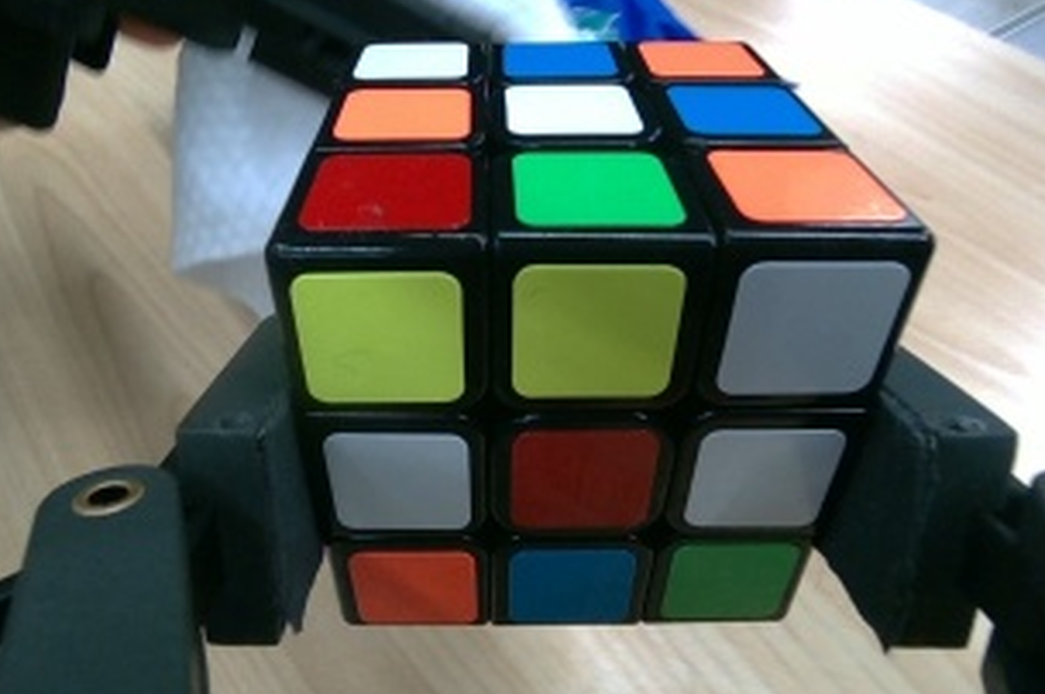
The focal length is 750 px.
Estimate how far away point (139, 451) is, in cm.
19.5
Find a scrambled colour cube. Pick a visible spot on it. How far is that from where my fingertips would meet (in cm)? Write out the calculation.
Where the fingertips would meet: at (555, 349), depth ≈ 11.2 cm
Scrambled colour cube: at (596, 321), depth ≈ 6.8 cm
Ahead = object depth − fingertip depth = 6.8 − 11.2 = -4.4 cm
Right of the fingertips ≈ 0.0 cm
Down from the fingertips ≈ -0.5 cm
Straight-line distance = √(ahead² + right² + down²) = √((-4.4)² + 0.0² + (-0.5)²) = 4.4 cm
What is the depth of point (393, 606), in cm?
9.1
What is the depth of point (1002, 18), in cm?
202.9
